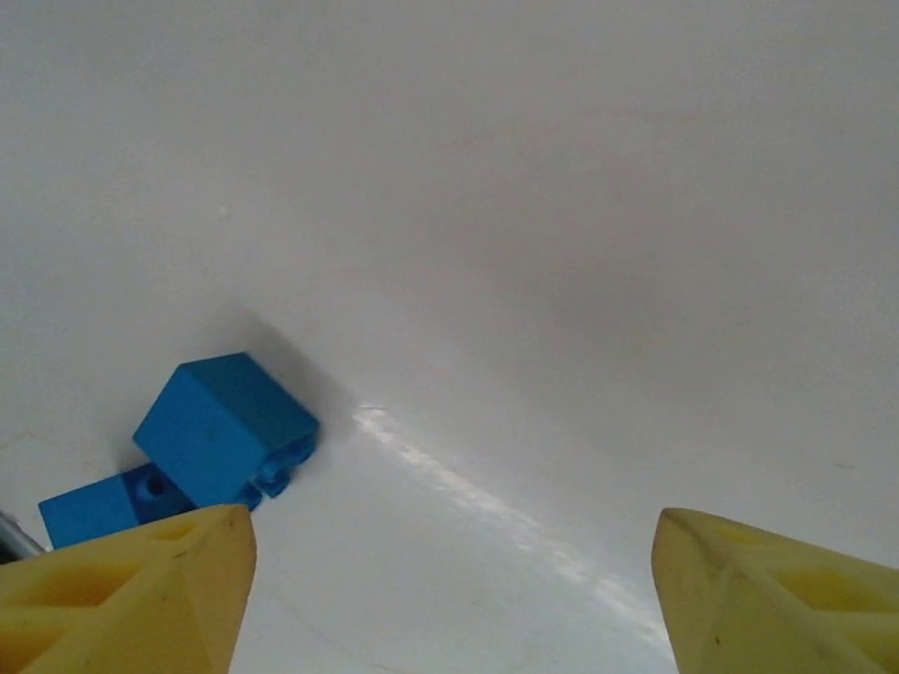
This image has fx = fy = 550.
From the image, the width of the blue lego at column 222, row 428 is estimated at 4.9 cm.
